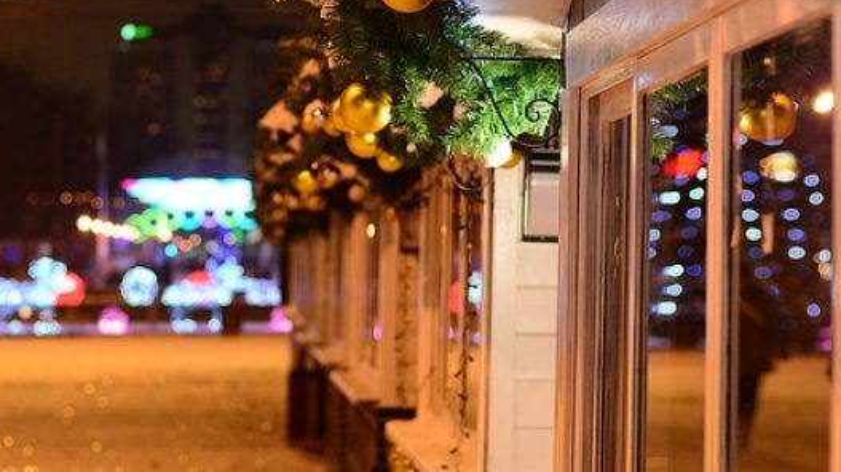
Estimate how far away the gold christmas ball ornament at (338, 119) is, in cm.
678.5
